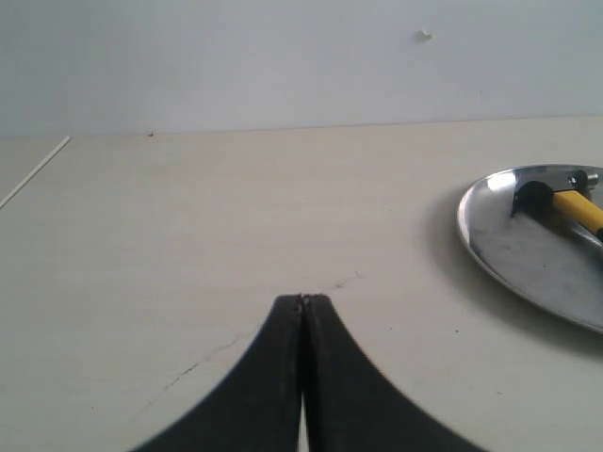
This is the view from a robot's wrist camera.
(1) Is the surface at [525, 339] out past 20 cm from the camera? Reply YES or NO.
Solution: YES.
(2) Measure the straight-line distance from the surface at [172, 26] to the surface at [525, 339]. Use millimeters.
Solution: 540 mm.
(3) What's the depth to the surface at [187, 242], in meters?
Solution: 0.463 m.
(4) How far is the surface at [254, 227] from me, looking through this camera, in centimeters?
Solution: 47.8 cm.
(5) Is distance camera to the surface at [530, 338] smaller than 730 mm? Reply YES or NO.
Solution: YES.
